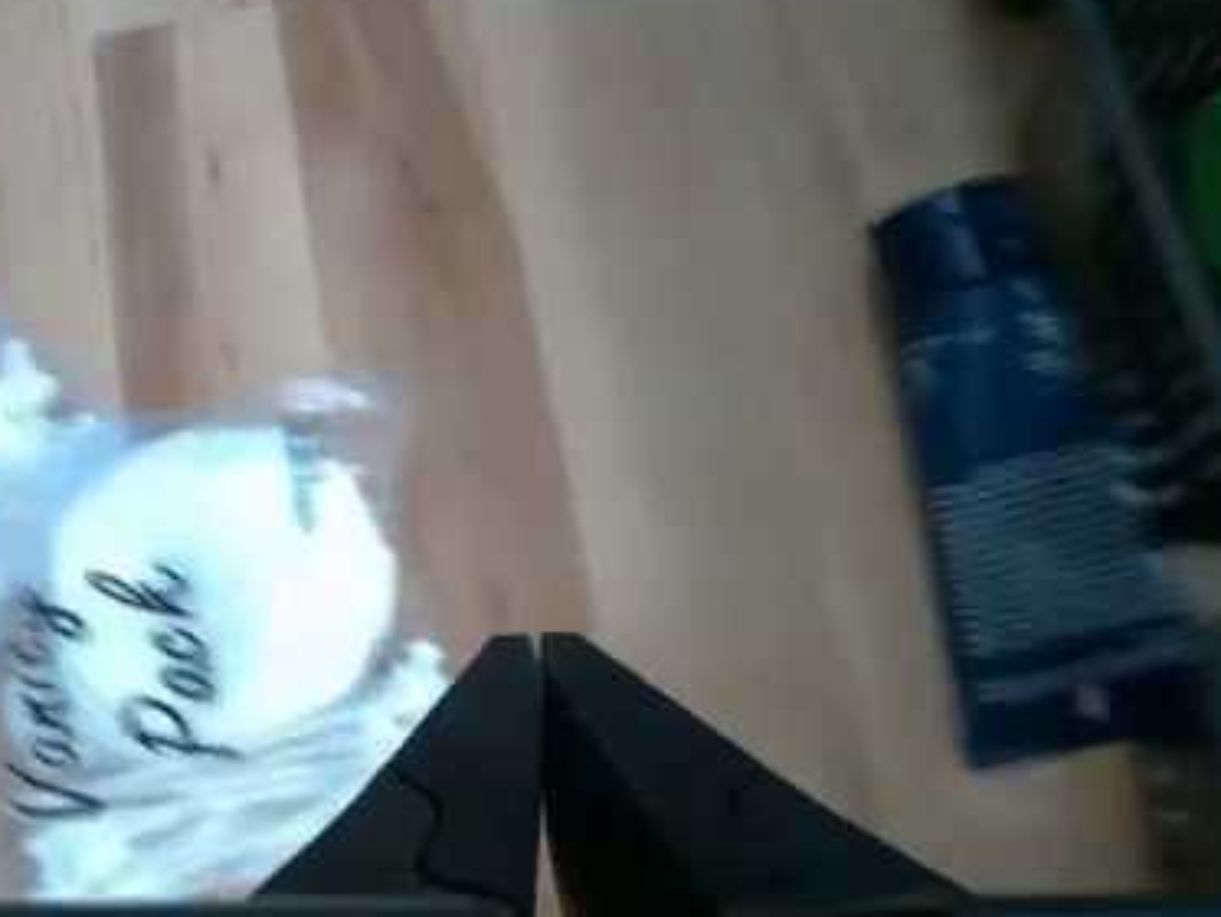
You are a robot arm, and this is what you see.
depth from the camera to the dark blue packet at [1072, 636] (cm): 18.1
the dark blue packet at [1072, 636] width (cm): 3.3
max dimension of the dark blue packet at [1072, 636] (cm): 9.9
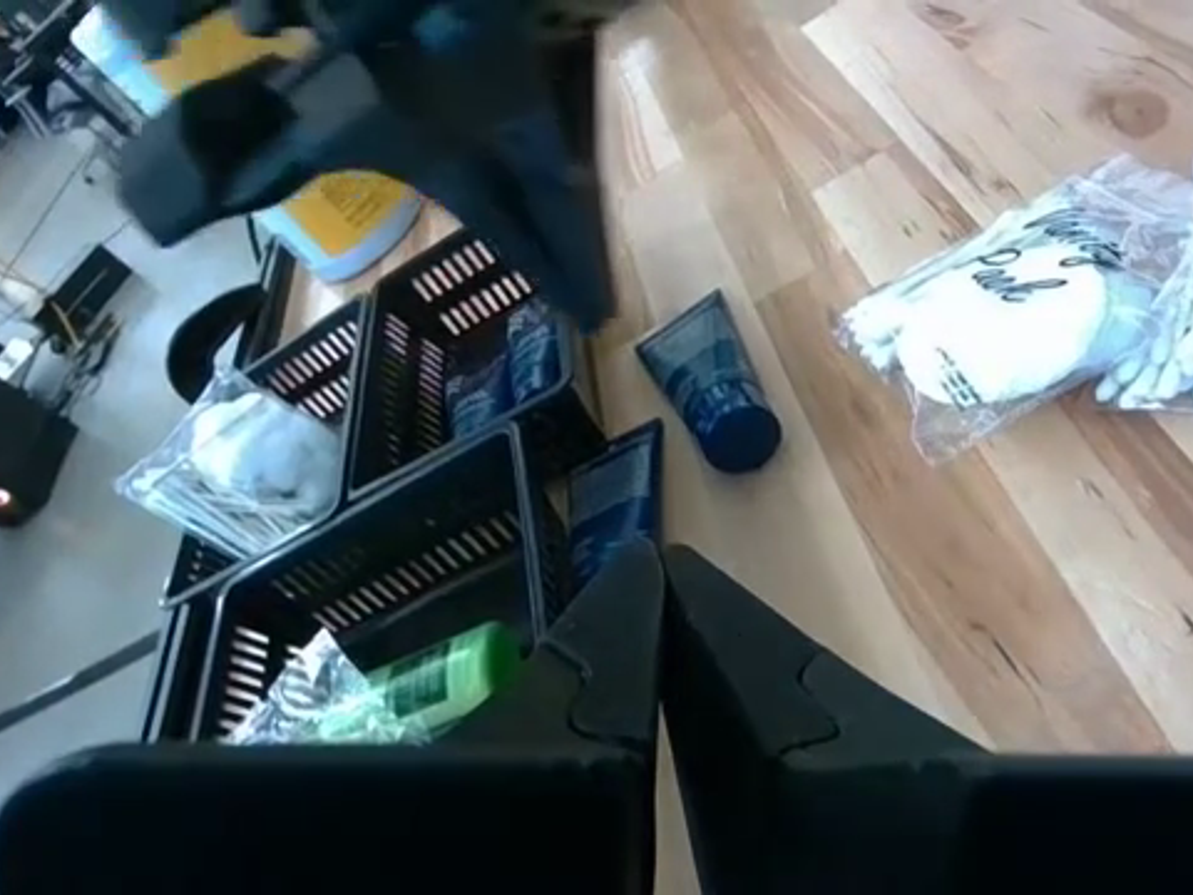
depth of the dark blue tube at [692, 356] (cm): 32.2
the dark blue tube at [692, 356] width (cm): 3.1
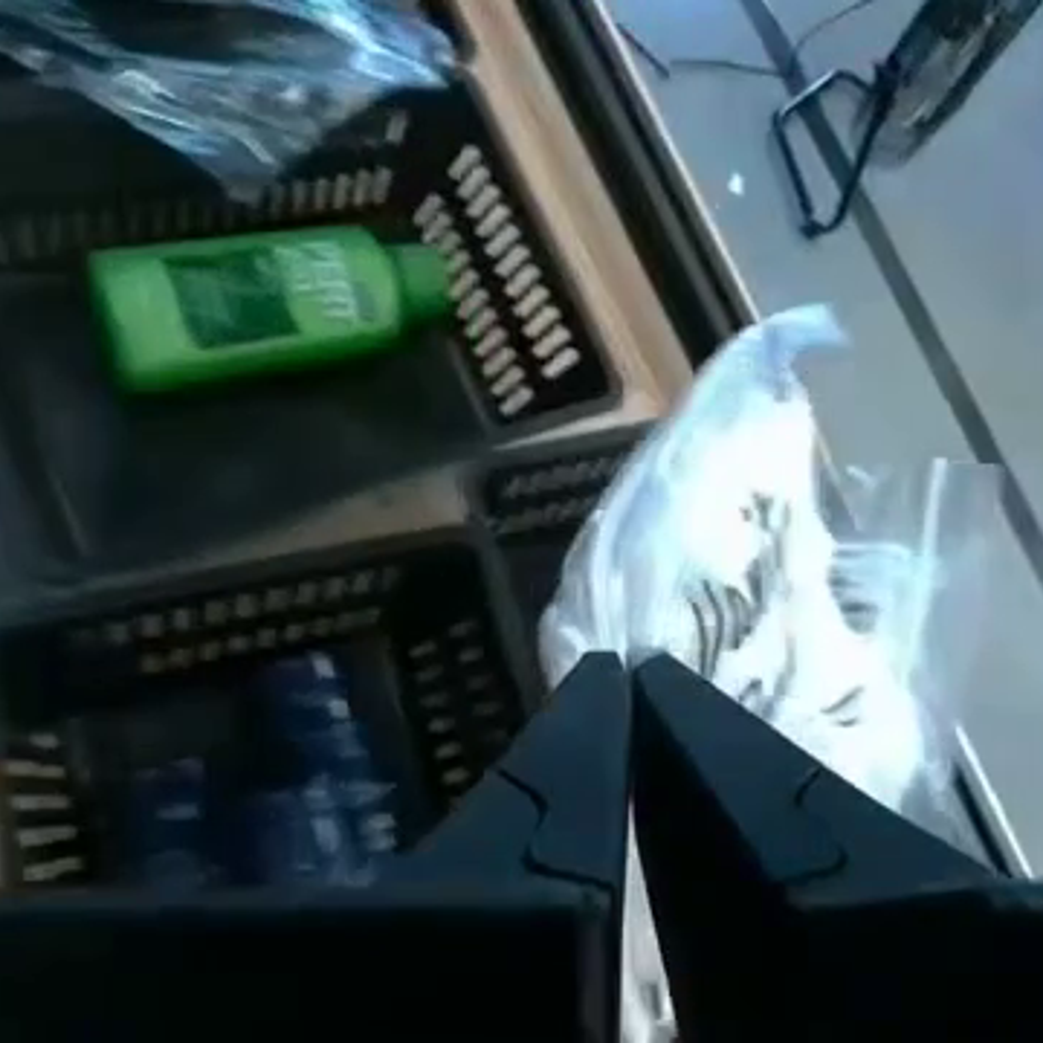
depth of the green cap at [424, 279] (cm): 28.0
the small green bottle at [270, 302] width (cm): 3.7
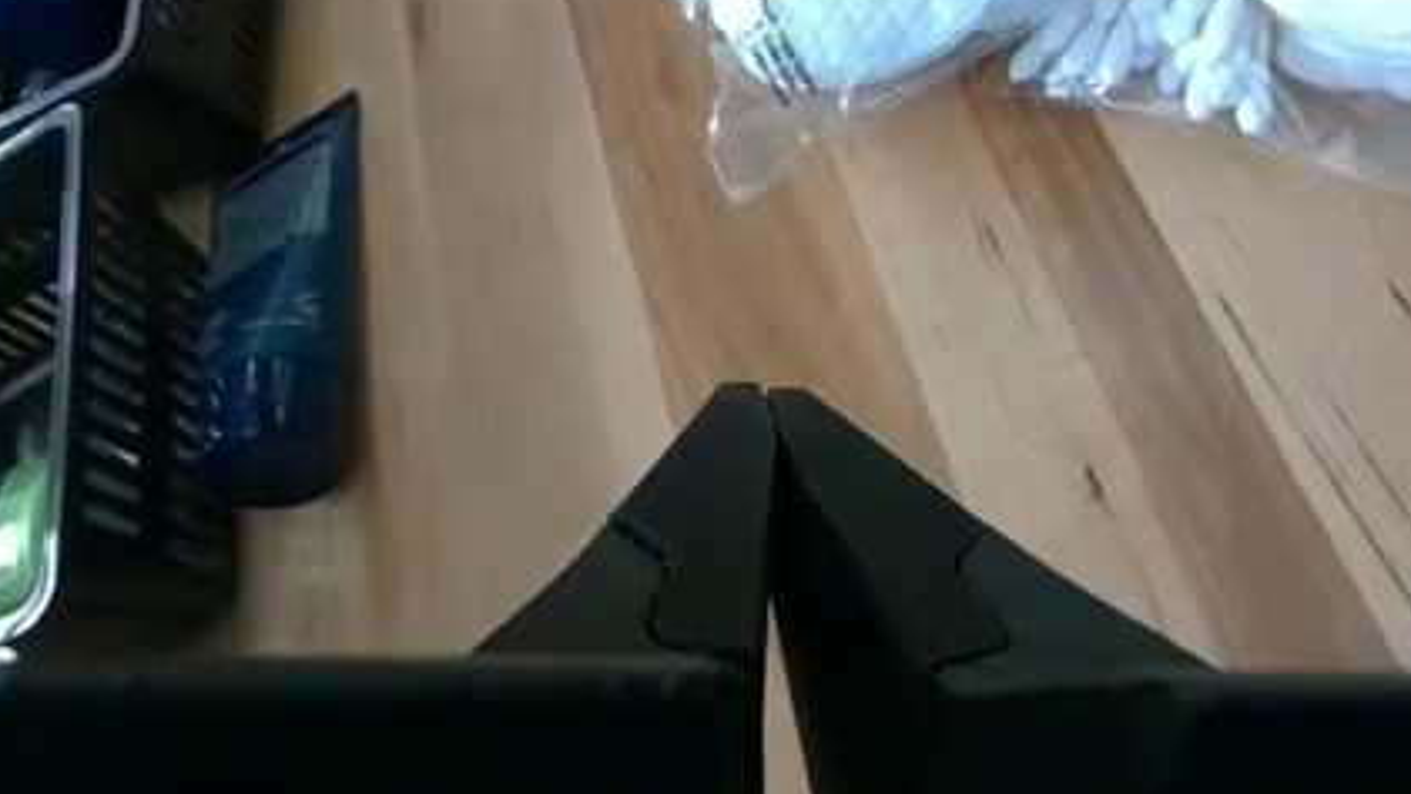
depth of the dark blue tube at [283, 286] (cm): 23.0
